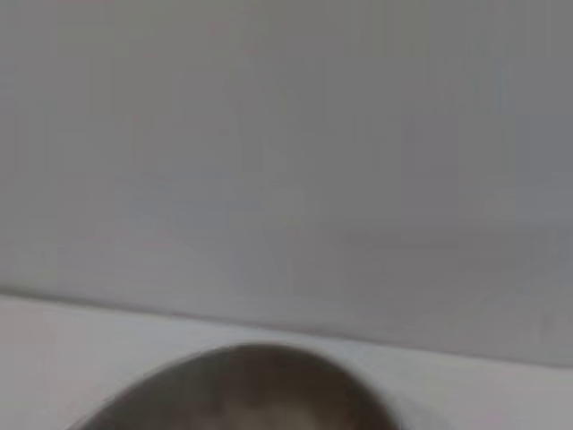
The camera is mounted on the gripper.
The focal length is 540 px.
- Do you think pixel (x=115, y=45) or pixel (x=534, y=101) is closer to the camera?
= pixel (x=534, y=101)
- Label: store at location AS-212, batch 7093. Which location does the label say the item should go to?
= AS-212
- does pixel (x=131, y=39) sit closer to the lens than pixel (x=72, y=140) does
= Yes
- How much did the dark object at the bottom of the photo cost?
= Can't tell from the photo.
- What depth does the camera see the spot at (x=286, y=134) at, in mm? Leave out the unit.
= 300
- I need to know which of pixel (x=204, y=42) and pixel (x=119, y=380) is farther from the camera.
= pixel (x=119, y=380)
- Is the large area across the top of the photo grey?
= Yes, the large area across the top is grey.
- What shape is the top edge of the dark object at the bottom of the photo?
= Its top edge is curved, like a rounded dome.
